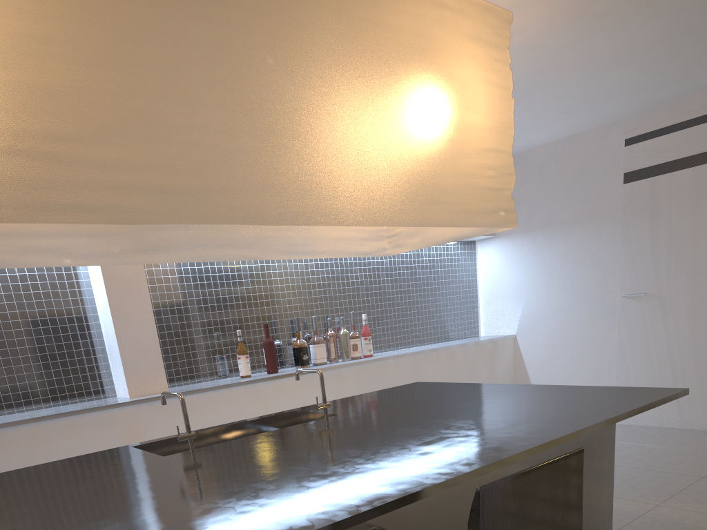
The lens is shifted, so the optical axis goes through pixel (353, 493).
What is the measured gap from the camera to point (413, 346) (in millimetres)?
2738

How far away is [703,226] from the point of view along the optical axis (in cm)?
213

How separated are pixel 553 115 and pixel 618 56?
0.50 meters

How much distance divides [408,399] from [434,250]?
61.0 inches

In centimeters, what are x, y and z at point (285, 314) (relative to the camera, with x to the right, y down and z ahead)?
(-27, -71, 227)

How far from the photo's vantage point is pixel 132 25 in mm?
749

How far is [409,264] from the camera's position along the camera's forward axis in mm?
2633

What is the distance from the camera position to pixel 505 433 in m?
1.00

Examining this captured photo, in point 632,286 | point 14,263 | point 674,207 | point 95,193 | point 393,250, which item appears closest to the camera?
point 95,193

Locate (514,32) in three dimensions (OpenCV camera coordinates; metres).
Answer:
(0.40, -1.15, 1.42)

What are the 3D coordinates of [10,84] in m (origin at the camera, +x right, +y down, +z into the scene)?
(-0.41, -0.49, 0.68)

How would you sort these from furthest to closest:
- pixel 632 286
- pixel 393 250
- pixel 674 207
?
pixel 632 286 → pixel 674 207 → pixel 393 250

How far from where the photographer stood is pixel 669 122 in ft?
6.98

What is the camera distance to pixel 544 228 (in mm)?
2610

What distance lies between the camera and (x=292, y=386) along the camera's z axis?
2.10 metres

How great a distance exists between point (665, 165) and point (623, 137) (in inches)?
8.5

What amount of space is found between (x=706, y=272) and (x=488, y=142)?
1.43 m

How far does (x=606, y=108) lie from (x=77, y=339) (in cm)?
206

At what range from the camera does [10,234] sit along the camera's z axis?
1.06 m

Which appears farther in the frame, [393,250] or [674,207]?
[674,207]

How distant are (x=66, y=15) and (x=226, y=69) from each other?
215 millimetres

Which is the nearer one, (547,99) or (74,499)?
(74,499)

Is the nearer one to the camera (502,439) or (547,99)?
(502,439)
